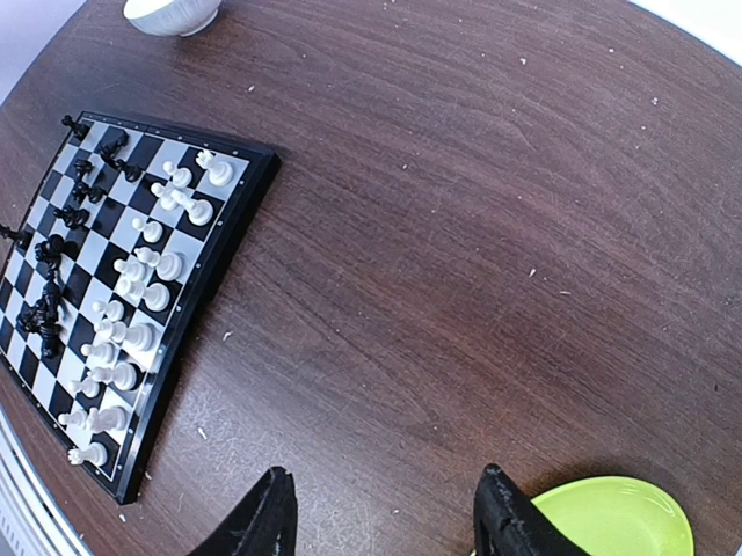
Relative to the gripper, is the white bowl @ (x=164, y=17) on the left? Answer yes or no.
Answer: Yes
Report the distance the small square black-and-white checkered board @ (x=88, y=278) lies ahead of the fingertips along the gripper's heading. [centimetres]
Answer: 17.3 cm
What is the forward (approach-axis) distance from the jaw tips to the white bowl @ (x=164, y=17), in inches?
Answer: 11.7 in
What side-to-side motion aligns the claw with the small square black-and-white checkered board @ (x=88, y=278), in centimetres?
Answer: 23.4 cm left
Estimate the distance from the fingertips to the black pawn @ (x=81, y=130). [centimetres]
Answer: 42.6 cm
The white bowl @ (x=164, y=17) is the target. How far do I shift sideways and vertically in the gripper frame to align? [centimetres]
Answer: 20.8 cm left / 20.0 cm up
